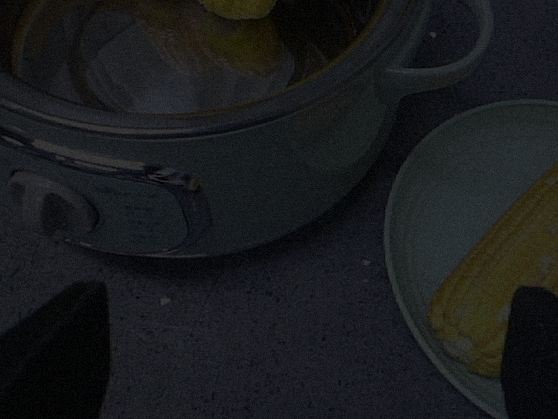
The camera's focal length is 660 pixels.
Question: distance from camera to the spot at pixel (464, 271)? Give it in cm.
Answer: 33.0

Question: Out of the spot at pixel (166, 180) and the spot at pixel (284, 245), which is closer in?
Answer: spot at pixel (166, 180)

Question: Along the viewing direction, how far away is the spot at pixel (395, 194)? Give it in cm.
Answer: 36.2

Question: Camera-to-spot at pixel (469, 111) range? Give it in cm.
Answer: 38.8

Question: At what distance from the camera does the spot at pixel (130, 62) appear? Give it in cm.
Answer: 38.7

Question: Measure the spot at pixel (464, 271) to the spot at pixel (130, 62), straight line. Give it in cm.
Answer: 22.2

